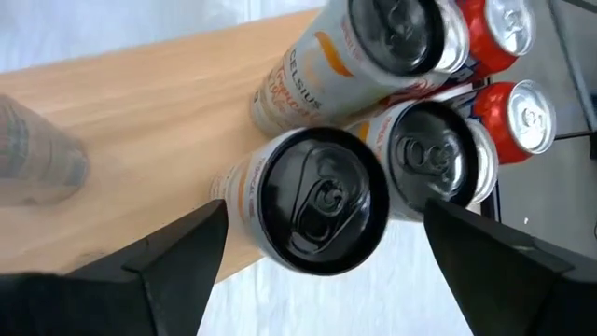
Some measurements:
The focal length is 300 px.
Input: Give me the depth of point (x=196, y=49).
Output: Around 25.1 cm
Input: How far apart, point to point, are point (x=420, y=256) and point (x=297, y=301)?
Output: Around 17.0 cm
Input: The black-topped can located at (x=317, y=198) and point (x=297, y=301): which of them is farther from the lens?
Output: Point (x=297, y=301)
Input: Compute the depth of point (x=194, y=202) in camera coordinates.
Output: Around 23.7 cm
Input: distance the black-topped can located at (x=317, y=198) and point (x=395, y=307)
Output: Around 30.6 cm
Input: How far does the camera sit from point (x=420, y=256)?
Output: Around 37.5 cm
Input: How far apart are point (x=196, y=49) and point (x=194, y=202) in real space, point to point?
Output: Around 12.7 cm
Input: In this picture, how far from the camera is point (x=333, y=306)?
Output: Around 32.2 cm
